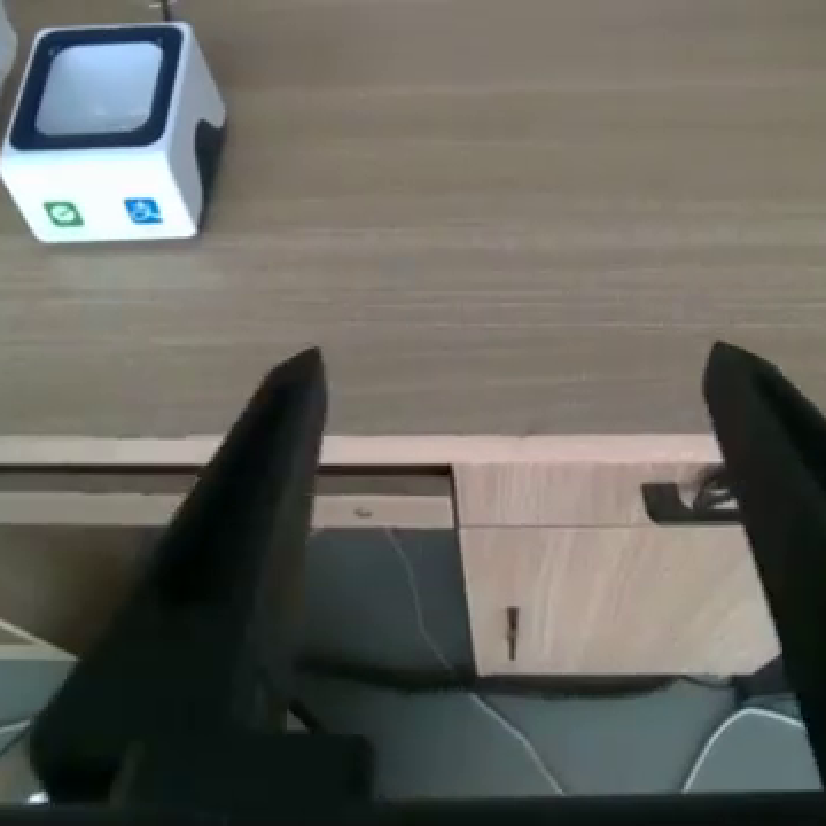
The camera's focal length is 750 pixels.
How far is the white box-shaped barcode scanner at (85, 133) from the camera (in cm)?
41.3
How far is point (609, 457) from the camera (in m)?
0.380
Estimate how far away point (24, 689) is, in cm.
96.1
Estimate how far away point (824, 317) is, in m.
0.408
